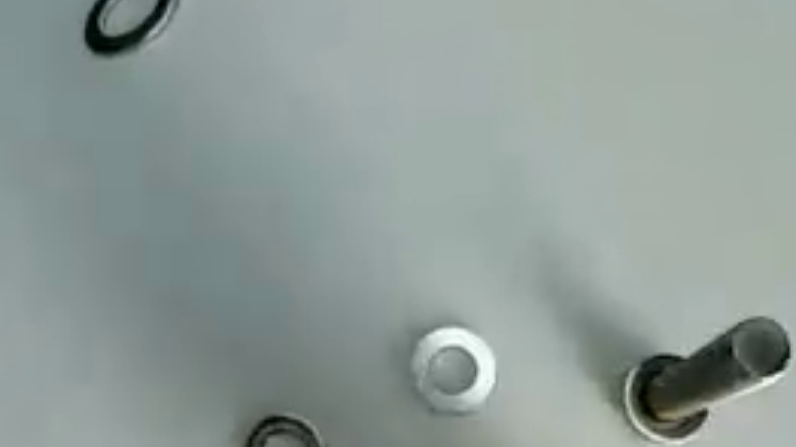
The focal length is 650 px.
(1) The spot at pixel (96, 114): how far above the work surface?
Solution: 0.0 cm
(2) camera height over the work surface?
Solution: 14.0 cm
